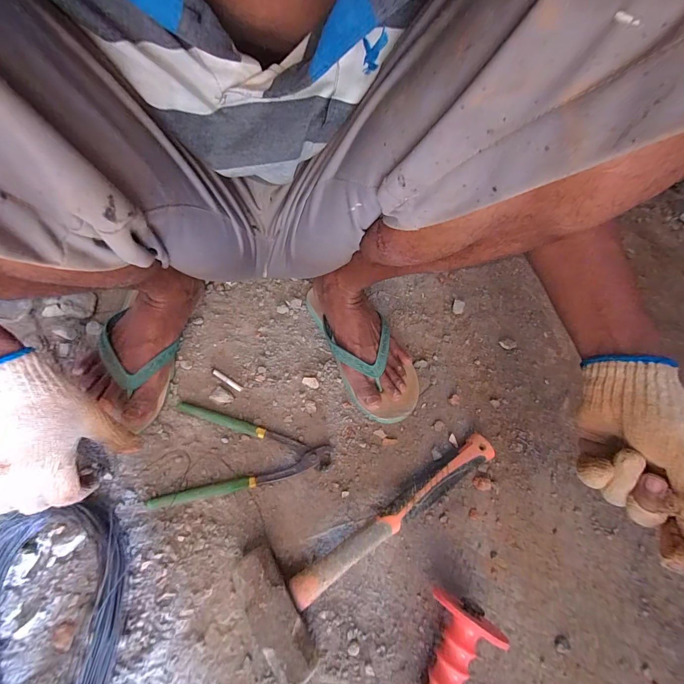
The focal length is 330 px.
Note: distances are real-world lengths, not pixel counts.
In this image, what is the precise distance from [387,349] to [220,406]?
9.84 inches

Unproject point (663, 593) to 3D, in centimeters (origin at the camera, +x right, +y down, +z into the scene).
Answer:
(38.0, 29.6, 38.9)

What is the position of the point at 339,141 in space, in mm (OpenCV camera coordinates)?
(-2, -147, 242)

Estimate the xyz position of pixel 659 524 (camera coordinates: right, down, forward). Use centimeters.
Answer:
(24.3, 13.9, 25.2)

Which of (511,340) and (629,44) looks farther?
(511,340)

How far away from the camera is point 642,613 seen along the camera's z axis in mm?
380

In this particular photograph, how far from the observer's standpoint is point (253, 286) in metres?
0.581

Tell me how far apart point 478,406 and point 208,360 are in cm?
41.6

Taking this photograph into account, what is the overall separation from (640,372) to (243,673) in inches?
17.98

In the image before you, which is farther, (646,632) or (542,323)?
(542,323)

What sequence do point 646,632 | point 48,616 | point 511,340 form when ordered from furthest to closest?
point 511,340, point 646,632, point 48,616

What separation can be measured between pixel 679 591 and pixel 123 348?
0.747 meters

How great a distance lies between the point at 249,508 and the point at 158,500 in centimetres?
10.4

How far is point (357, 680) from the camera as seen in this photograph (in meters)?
0.328

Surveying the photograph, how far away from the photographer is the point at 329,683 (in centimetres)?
32.5

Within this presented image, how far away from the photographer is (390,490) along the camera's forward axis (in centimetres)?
42.9

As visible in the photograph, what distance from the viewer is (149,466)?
0.410 metres

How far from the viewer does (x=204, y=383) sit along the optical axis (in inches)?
18.68

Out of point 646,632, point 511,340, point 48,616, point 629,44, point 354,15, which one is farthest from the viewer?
point 511,340

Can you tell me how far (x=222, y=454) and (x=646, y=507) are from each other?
0.430 metres

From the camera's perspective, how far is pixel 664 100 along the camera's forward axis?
4.25 inches

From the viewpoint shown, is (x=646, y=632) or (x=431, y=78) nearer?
(x=431, y=78)

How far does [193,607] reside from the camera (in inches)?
13.60
